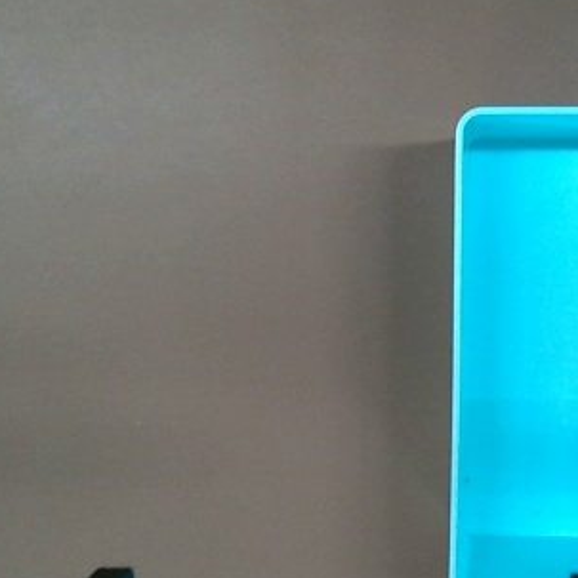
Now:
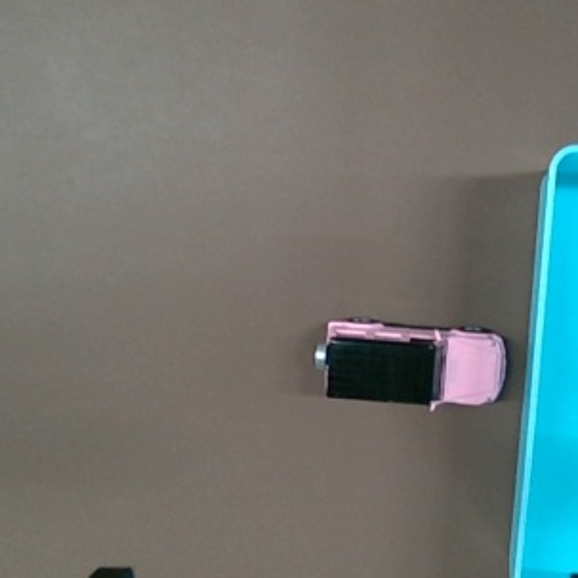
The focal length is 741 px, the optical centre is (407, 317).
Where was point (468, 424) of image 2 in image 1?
[405, 392]
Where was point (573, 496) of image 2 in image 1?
[517, 460]
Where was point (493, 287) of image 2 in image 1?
[425, 254]
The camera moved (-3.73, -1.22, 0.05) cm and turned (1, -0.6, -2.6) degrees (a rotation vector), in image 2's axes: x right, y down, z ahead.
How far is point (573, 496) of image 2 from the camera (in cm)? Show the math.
Match in image 1: (517, 460)
Lens distortion: small
Corrected for the turn = (517, 460) rotated by (-1, 0.6, 2.6) degrees = (518, 479)
Shift in x = 518 - 573 = -55 px
Pixels from centre = 518 - 407 = 111 px
Depth = (focal length × move right - pixels from centre × move ahead) / shift = (741 × (-3.73) - 111 × 0.05) / (-55) = (-2763.93 - 5.55) / (-55) = -2769.48 / (-55) = 50.4 cm
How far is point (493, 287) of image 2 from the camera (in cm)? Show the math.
Match in image 1: (425, 254)
Lens distortion: small
Corrected for the turn = (425, 254) rotated by (-1, 0.6, 2.6) degrees = (435, 268)
Shift in x = 435 - 493 = -58 px
Pixels from centre = 435 - 407 = 28 px
Depth = (focal length × move right - pixels from centre × move ahead) / shift = (741 × (-3.73) - 28 × 0.05) / (-58) = (-2763.93 - 1.4) / (-58) = -2765.33 / (-58) = 47.7 cm
